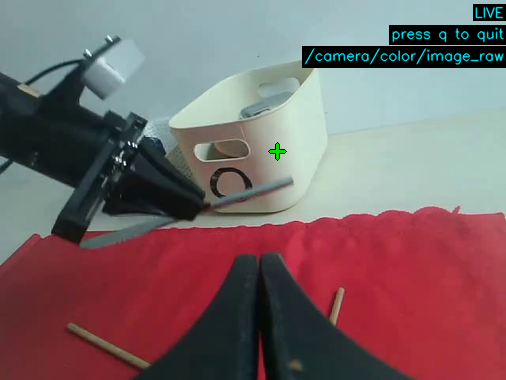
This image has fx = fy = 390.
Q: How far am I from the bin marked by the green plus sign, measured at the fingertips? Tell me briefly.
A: 376 millimetres from the fingertips.
